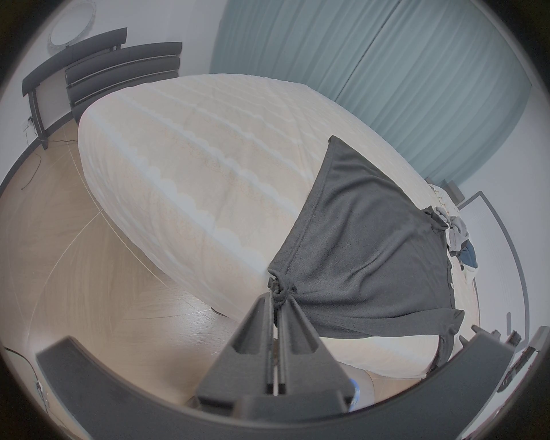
lens-to-spot at (189, 178) distance	14.4 centimeters
the spot at (337, 323) depth estimate	12.3 centimeters
farthest of the spot at (223, 274) and the spot at (221, 111)	The spot at (221, 111)
the spot at (203, 344) depth from viewpoint	36.5 centimeters
the spot at (322, 103) camera depth	64.3 centimeters
